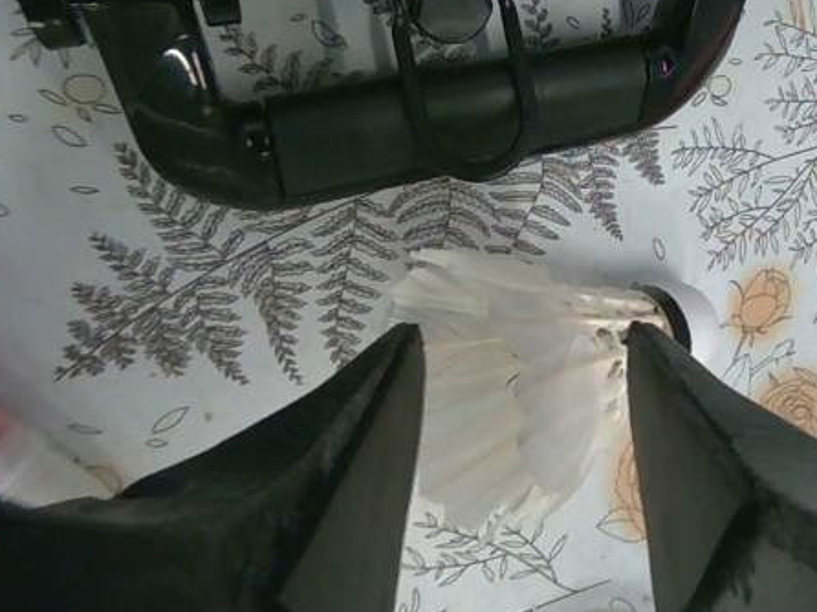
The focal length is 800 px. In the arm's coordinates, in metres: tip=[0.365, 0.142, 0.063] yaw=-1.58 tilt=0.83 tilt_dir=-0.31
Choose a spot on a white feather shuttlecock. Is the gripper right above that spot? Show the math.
White feather shuttlecock: at (522, 332)
Spot straight below the gripper: (467, 305)
Error right in the picture ~ 0.011 m
Error up in the picture ~ -0.006 m
Picture right, in the arm's axes = (cos(yaw), sin(yaw)) = (cos(-1.58), sin(-1.58)) = (-0.009, -1.000)
Picture up, in the arm's axes = (-sin(yaw), cos(yaw)) = (1.000, -0.009)
Move = error right * picture right + error up * picture up = 0.011 * (-0.009, -1.000) + (-0.006) * (1.000, -0.009) = (-0.006, -0.011) m
Target = tip + move = (0.365, 0.142) + (-0.006, -0.011) = (0.359, 0.131) m
Distance to move = sqrt((-0.006)**2 + (-0.011)**2) = 0.013 m
Lined up (within 0.02 m)? 0.013 < 0.02, so yes
